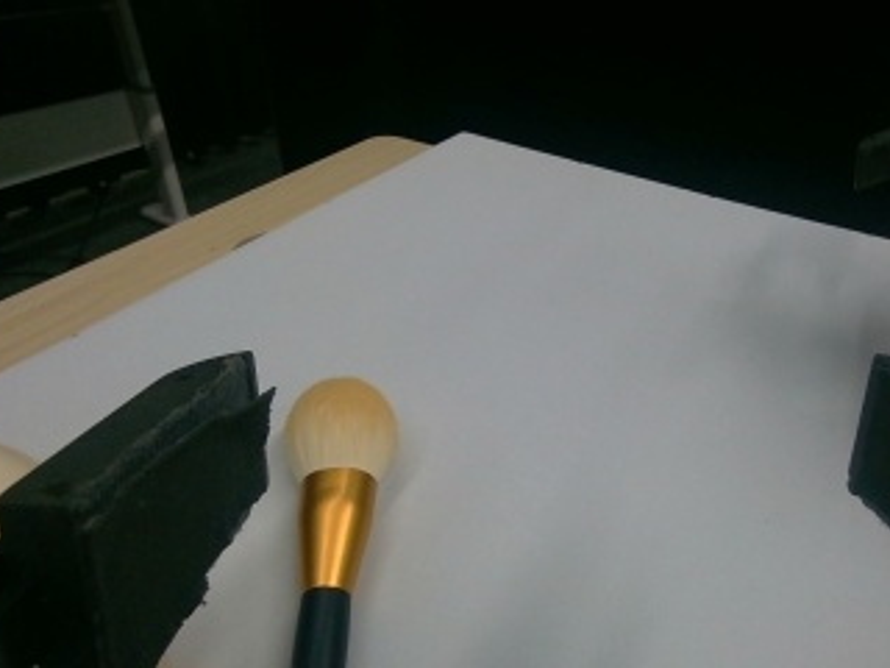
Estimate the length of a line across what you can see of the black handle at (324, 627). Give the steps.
Actual span ≈ 1.6 cm
Edge pixels: (298, 627), (349, 627)
Span in the image = 349 - 298 = 51 px
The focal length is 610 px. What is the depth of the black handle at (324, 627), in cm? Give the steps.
Distance = focal length × actual span / span in the image = 610 × 1.6 / 51 = 19.1 cm
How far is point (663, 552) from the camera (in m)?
0.243
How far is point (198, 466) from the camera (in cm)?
7.1
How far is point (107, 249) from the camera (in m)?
1.658
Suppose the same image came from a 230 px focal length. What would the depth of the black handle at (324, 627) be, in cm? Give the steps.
Distance = focal length × actual span / span in the image = 230 × 1.6 / 51 = 7.2 cm
